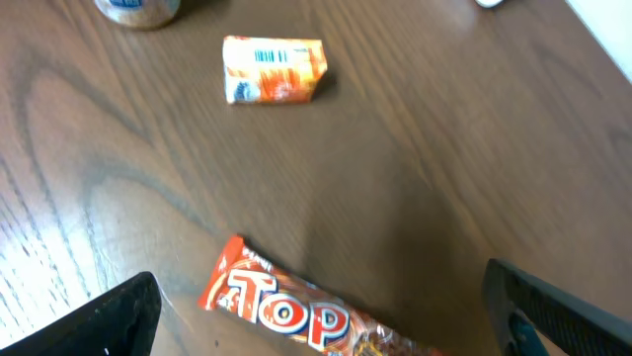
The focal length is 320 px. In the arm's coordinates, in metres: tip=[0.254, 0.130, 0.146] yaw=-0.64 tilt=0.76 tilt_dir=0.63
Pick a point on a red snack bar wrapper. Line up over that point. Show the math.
Red snack bar wrapper: at (253, 290)
Going straight down, the gripper lands at: (260, 280)
Offset right in the image ≈ -0.005 m
Offset up in the image ≈ -0.006 m
Image right, in the arm's axes = (cos(yaw), sin(yaw)) = (cos(-0.64), sin(-0.64)) = (0.802, -0.597)
Image up, in the arm's axes = (-sin(yaw), cos(yaw)) = (0.597, 0.802)
Move = offset right * image right + offset up * image up = -0.005 * (0.802, -0.597) + (-0.006) * (0.597, 0.802) = (-0.008, -0.002) m
New position = tip + move = (0.254, 0.130) + (-0.008, -0.002) = (0.246, 0.128) m
Length of the move = sqrt((-0.008)^2 + (-0.002)^2) = 0.008 m
Lined up already (within 0.02 m)? 0.008 < 0.02, so yes
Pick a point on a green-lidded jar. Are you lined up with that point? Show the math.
Green-lidded jar: at (139, 14)
Going straight down, the gripper lands at: (260, 280)
Offset right in the image ≈ -0.105 m
Offset up in the image ≈ 0.194 m
Image right, in the arm's axes = (cos(yaw), sin(yaw)) = (cos(-0.64), sin(-0.64)) = (0.802, -0.597)
Image up, in the arm's axes = (-sin(yaw), cos(yaw)) = (0.597, 0.802)
Move = offset right * image right + offset up * image up = -0.105 * (0.802, -0.597) + 0.194 * (0.597, 0.802) = (0.032, 0.218) m
New position = tip + move = (0.254, 0.130) + (0.032, 0.218) = (0.286, 0.348) m
Length of the move = sqrt(0.032^2 + 0.218^2) = 0.220 m
Lined up (within 0.02 m)? 0.220 >= 0.02, so no
